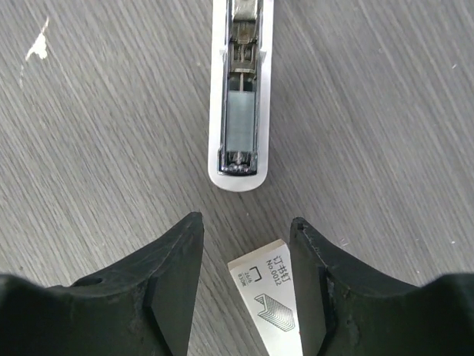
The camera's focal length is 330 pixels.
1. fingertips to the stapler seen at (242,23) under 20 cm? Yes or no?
yes
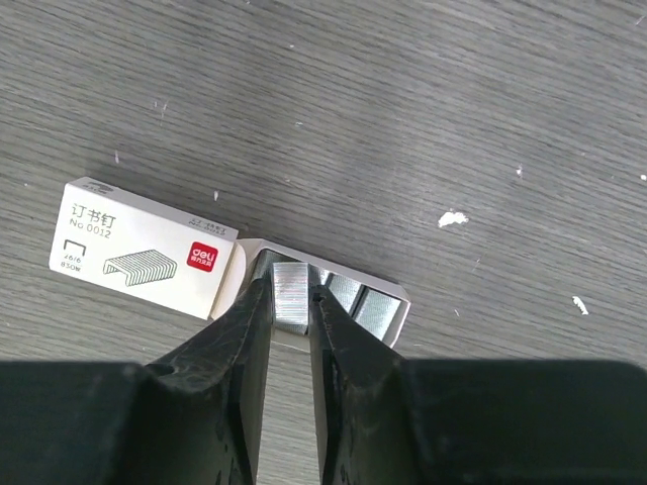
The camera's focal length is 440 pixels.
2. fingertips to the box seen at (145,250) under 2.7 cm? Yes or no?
no
